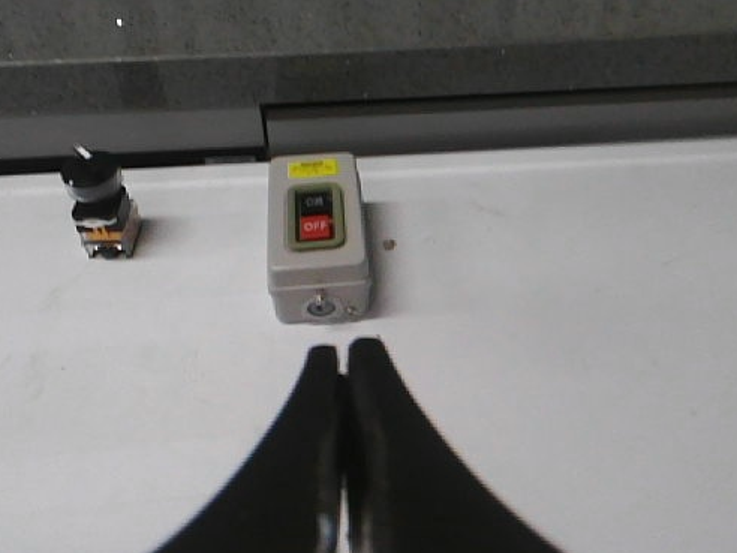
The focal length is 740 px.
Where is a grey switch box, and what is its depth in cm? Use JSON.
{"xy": [321, 280], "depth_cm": 41.1}
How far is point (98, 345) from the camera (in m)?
0.430
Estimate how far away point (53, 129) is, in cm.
53.2
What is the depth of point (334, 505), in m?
0.071
